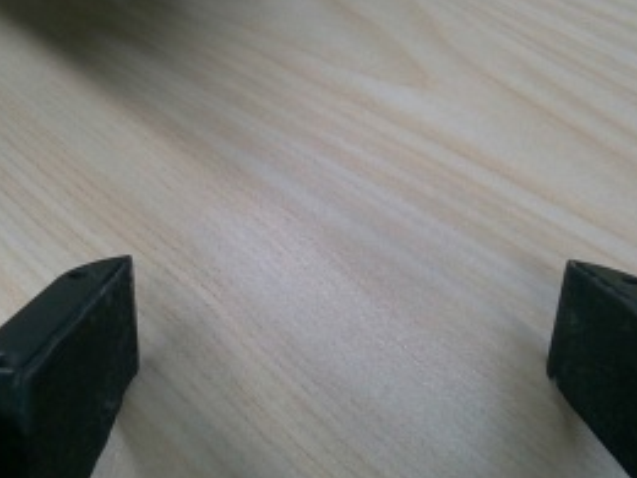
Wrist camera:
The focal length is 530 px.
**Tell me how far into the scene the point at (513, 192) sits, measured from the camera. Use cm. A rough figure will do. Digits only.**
13

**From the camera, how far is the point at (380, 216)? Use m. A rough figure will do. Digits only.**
0.12

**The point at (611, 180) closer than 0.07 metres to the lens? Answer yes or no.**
No

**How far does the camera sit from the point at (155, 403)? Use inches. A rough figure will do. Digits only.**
4

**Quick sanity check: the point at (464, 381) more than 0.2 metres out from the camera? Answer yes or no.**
No

